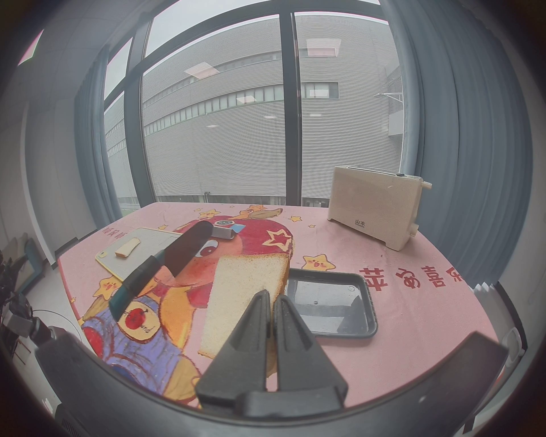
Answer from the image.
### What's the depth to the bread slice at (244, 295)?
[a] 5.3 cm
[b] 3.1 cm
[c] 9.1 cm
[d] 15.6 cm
c

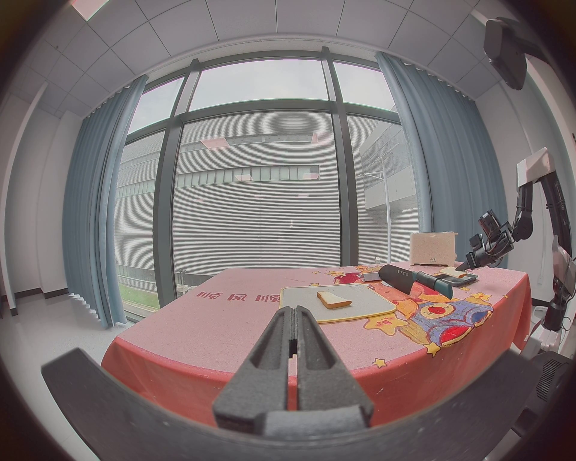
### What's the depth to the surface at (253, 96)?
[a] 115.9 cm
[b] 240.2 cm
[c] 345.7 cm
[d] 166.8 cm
a

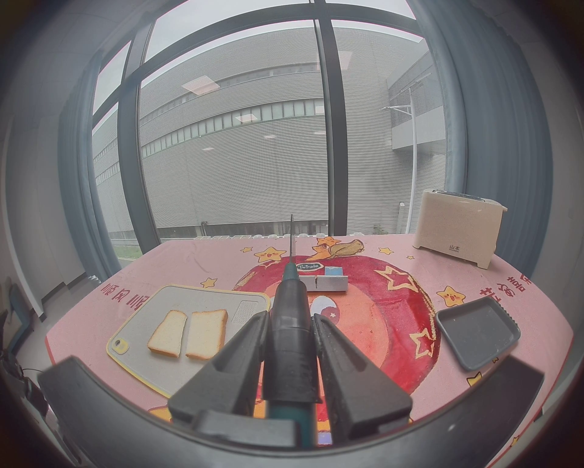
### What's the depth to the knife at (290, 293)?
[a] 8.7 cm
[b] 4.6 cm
a

